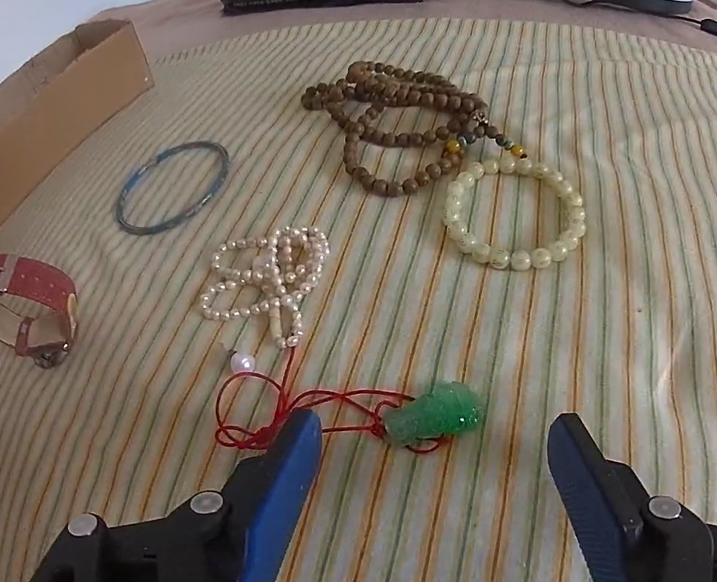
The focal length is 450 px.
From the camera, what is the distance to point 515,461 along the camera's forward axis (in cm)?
11.9

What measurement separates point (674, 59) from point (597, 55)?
0.068 meters

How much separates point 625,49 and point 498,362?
0.268m

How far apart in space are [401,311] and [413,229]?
0.039m

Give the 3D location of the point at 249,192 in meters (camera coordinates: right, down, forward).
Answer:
(-0.054, -0.047, 0.211)

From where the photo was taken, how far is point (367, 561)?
0.111 metres

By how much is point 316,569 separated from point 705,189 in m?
0.226

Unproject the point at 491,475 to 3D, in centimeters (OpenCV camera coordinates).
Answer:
(3.7, 5.4, 11.9)

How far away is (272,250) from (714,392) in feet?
0.570

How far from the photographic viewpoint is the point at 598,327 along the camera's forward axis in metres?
0.138

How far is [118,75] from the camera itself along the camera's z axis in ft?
0.975

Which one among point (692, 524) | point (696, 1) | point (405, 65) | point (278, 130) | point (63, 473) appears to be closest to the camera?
point (692, 524)

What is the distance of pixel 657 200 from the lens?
16.4 cm

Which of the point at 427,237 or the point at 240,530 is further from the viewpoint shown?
the point at 427,237

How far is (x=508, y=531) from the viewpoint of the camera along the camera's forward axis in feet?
0.354

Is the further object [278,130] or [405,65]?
[405,65]

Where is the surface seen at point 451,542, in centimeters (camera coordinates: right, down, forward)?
(2.4, 7.0, 10.9)

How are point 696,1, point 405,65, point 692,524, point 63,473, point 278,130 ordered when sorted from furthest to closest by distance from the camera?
point 696,1
point 405,65
point 278,130
point 63,473
point 692,524

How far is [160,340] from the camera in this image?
169 millimetres

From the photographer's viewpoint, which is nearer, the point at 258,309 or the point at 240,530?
the point at 240,530

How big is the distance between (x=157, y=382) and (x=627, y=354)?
0.557ft

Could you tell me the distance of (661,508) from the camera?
61 mm

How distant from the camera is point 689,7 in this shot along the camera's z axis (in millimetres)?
297
